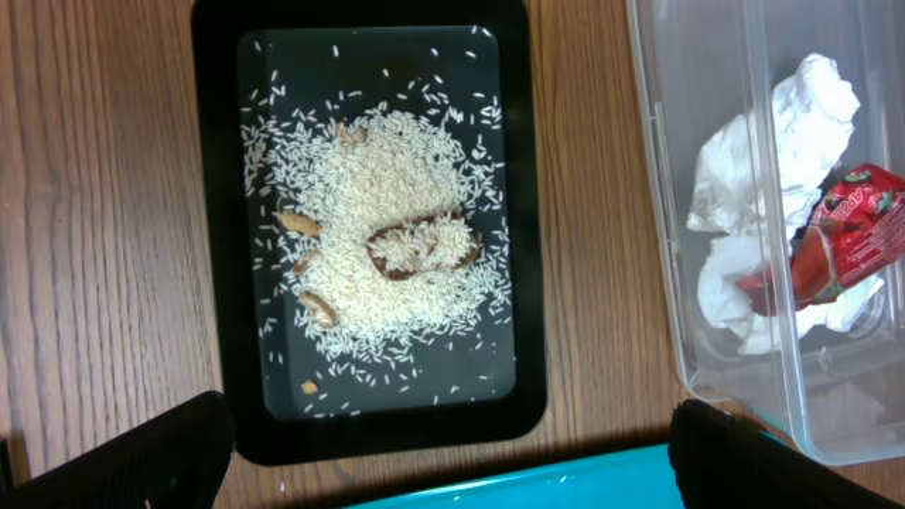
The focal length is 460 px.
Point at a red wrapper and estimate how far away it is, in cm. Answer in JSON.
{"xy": [853, 245], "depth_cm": 30.2}
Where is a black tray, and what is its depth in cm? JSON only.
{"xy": [400, 423], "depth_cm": 30.4}
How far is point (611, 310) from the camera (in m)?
0.32
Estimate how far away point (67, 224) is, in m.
0.28
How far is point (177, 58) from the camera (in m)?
0.28
